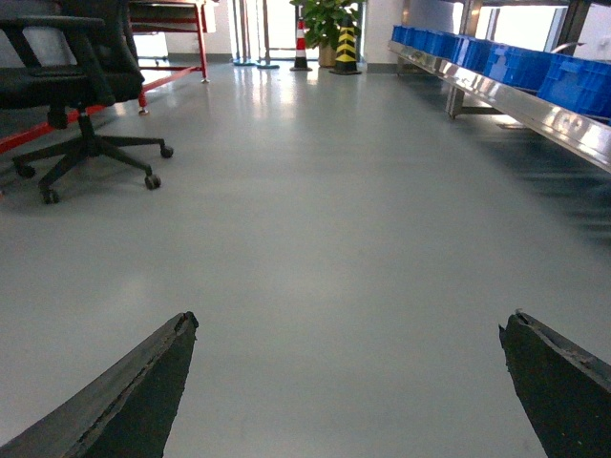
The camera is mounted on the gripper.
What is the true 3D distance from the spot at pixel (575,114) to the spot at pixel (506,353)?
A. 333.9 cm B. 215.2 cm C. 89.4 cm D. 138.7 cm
D

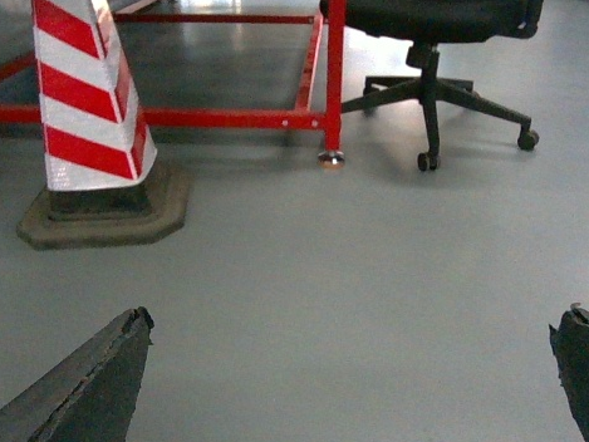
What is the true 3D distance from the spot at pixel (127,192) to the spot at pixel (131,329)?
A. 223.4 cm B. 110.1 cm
B

